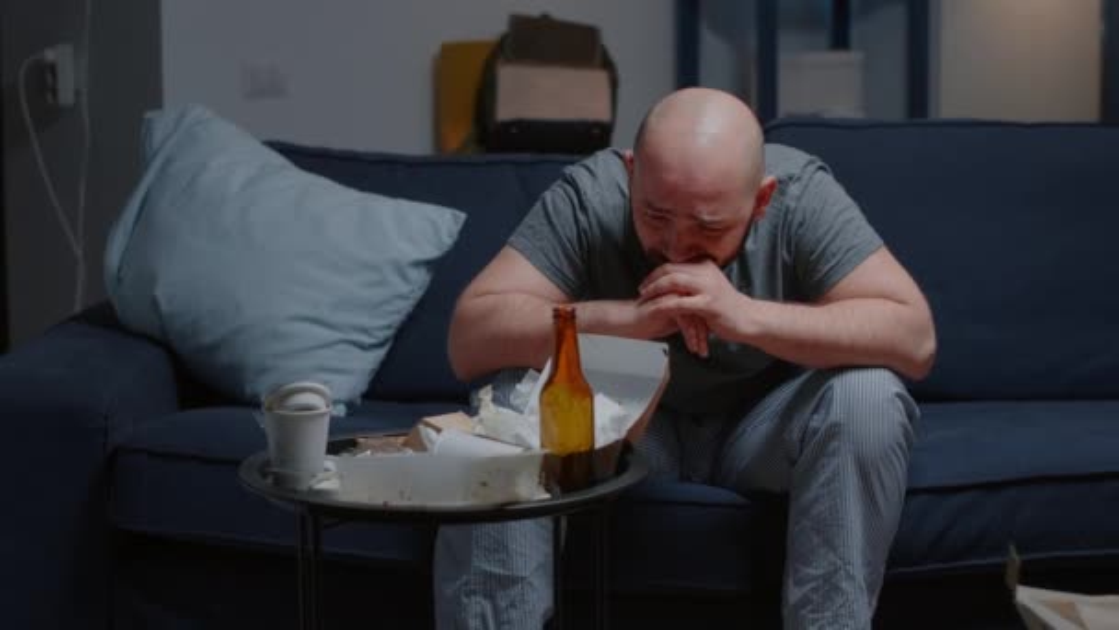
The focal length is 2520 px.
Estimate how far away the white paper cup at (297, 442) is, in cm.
297.6
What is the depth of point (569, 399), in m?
3.06
